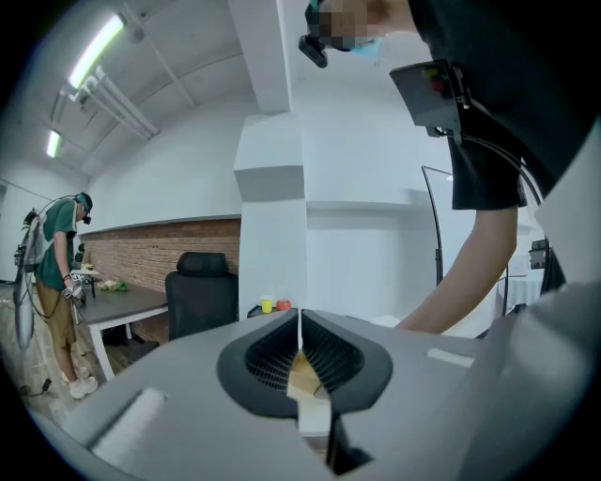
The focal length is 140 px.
Give me the range from the camera to the black office chair located at column 202, row 296. Tell me briefly.
Answer:
Looks like 786 mm.
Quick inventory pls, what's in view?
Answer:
Two people wearing head-mounted gear, tables, an office chair, a brick wall section, ceiling lights and the gripper's black jaws.
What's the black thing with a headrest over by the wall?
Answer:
It's an office chair.
How far into the scene is the spot at pixel column 313, row 290, counting from the camera? Tell me briefly.
Answer:
Approximately 952 mm.
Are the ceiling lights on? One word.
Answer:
Yes
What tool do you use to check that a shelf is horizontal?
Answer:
A spirit level
checking depth order, the spot at pixel column 337, row 221 or the spot at pixel column 267, row 139 nearer the camera? Answer in a sentence.
Answer:
The spot at pixel column 267, row 139 sits closer.
If I drew a straight line from the spot at pixel column 313, row 290 to the black office chair located at column 202, row 296, how long would it be? Tell me briefly.
Answer:
Around 748 mm.
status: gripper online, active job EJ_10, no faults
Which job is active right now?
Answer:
The active job is EJ_10.
